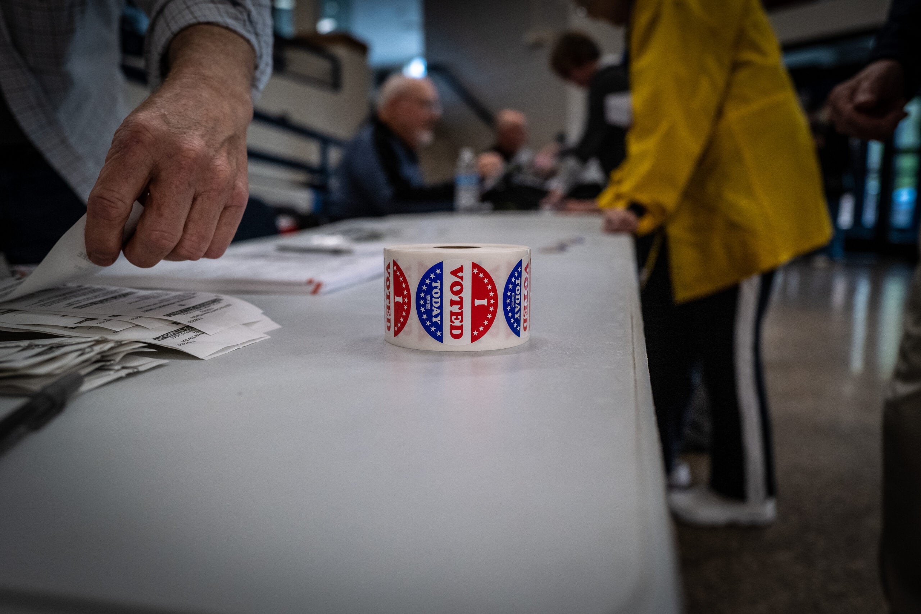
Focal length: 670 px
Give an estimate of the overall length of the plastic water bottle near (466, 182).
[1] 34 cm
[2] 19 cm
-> 2
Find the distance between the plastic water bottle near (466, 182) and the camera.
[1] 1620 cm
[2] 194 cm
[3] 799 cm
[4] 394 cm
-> 2
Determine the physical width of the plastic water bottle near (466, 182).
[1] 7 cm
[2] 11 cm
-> 1
